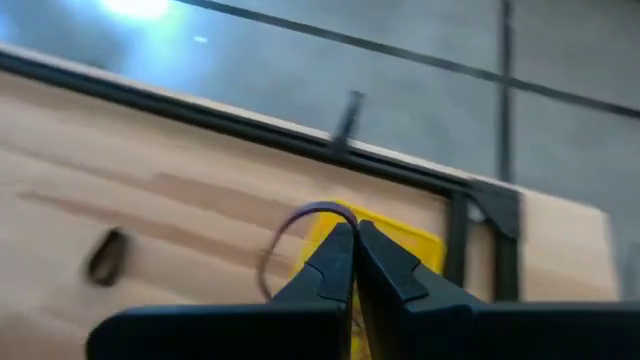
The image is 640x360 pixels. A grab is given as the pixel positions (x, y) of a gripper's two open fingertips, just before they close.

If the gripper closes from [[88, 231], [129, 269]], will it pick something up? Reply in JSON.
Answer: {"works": true}

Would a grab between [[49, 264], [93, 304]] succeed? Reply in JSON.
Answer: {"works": false, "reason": "misses"}

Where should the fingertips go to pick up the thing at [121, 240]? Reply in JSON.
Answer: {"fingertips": [[94, 240], [118, 263]]}

